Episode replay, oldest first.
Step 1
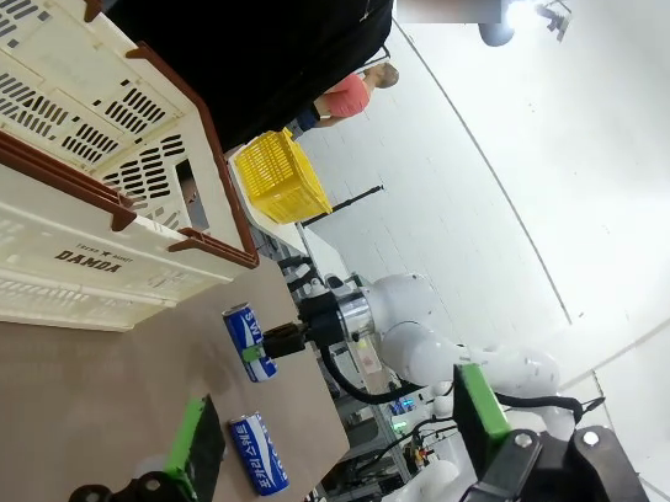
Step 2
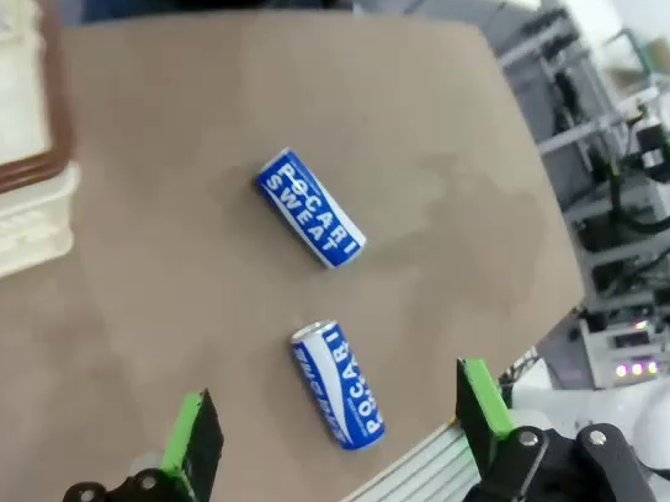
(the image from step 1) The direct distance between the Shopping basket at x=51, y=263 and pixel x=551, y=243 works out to 4.22m.
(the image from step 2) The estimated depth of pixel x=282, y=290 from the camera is 0.50m.
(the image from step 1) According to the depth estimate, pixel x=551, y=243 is 3.87m from the camera.
